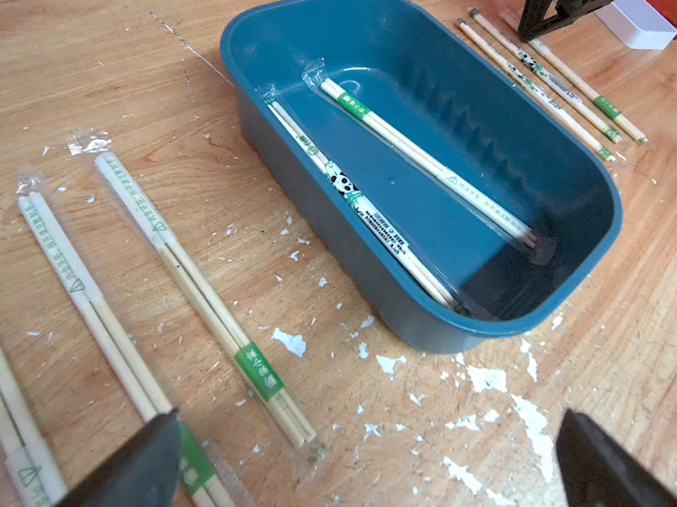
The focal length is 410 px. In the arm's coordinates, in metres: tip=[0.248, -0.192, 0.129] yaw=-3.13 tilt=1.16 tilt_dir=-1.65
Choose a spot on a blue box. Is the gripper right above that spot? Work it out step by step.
Blue box: at (397, 58)
Where the gripper would land: (313, 491)
Gap right in the picture ≈ 0.045 m
Gap up in the picture ≈ 0.274 m
Picture right, in the arm's axes = (cos(yaw), sin(yaw)) = (cos(-3.13), sin(-3.13)) = (-1.000, -0.012)
Picture up, in the arm's axes = (-sin(yaw), cos(yaw)) = (0.012, -1.000)
Move = gap right · picture right + gap up · picture up = 0.045 · (-1.000, -0.012) + 0.274 · (0.012, -1.000) = (-0.042, -0.275) m
New position = tip + move = (0.248, -0.192) + (-0.042, -0.275) = (0.206, -0.467) m
Length of the move = √((-0.042)² + (-0.275)²) = 0.278 m
Lined up (within 0.02 m)? 0.278 ≥ 0.02, so no
